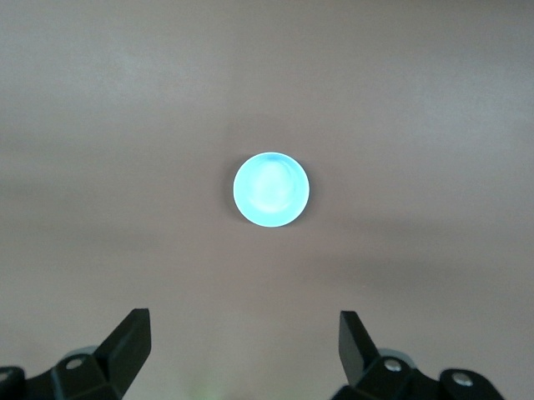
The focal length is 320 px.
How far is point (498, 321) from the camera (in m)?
0.582
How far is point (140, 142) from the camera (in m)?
0.534
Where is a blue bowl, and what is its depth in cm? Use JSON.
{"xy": [271, 189], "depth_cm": 54.2}
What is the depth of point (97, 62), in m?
0.510
